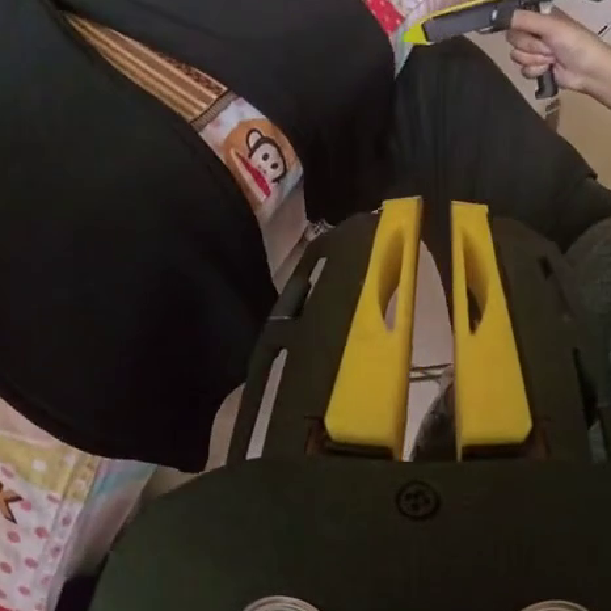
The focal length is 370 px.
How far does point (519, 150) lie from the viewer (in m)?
0.37

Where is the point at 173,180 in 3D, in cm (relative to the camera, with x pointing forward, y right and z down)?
(26.1, -10.1, -8.4)

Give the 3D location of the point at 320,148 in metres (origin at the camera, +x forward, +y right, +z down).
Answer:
(0.388, 0.011, -0.170)

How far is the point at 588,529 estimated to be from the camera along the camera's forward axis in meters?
0.04

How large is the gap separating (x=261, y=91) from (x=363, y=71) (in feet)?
0.55

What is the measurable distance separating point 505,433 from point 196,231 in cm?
26.0

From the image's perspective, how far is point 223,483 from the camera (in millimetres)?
63

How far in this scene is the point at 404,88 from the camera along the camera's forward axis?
46.9 centimetres

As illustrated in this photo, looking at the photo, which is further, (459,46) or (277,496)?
(459,46)

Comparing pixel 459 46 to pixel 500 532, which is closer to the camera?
pixel 500 532

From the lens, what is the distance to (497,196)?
1.275 feet

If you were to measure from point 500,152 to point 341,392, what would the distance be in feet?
1.44

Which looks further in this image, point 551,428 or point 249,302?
point 249,302

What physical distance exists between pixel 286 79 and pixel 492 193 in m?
0.28

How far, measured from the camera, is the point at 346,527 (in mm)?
54

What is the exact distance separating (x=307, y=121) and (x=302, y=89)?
37 millimetres

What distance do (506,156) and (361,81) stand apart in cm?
21.4

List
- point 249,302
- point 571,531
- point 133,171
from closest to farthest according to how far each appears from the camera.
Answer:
point 571,531 → point 133,171 → point 249,302

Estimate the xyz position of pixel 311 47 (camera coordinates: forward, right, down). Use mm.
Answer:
(364, -12, -290)

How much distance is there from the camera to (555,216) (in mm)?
348

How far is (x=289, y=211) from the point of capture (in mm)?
389

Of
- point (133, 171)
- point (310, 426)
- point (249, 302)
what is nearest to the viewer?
point (310, 426)

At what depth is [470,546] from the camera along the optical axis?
47 millimetres
